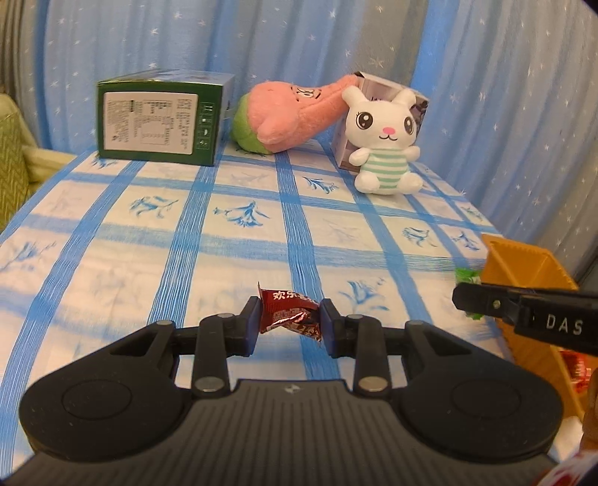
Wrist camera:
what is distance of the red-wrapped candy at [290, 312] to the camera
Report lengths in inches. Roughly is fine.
6
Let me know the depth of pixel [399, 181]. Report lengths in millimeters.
432
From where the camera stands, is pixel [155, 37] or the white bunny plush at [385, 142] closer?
white bunny plush at [385, 142]
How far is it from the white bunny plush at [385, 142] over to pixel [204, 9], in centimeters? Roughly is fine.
60
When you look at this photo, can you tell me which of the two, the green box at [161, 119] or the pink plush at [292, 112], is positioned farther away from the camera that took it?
pink plush
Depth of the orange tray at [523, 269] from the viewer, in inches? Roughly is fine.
13
